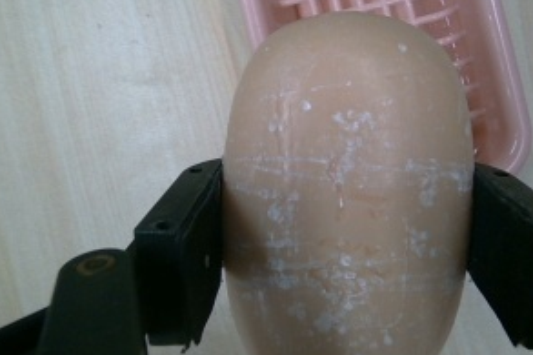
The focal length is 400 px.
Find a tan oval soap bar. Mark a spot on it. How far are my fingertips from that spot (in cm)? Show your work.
Where the fingertips would meet: at (334, 179), depth ≈ 11.2 cm
Tan oval soap bar: at (348, 159), depth ≈ 7.3 cm
Ahead = object depth - fingertip depth = 7.3 - 11.2 = -3.9 cm
Right of the fingertips ≈ -0.1 cm
Down from the fingertips ≈ -0.6 cm
Total distance = √(ahead² + right² + down²) = √((-3.9)² + (-0.1)² + (-0.6)²) = 3.9 cm
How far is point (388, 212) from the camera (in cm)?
7.4
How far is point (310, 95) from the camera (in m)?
0.074
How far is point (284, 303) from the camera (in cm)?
7.7
